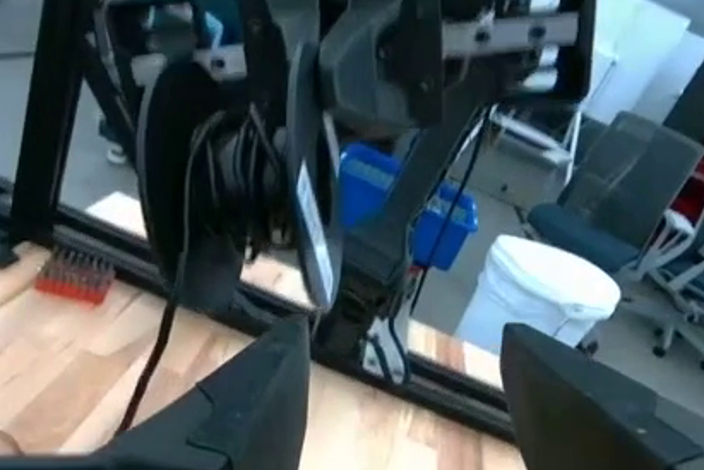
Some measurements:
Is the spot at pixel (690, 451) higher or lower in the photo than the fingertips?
lower
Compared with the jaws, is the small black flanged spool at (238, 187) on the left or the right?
left
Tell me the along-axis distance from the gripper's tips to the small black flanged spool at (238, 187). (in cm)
3.2 cm
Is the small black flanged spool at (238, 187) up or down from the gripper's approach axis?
up
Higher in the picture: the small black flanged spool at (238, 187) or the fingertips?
the small black flanged spool at (238, 187)
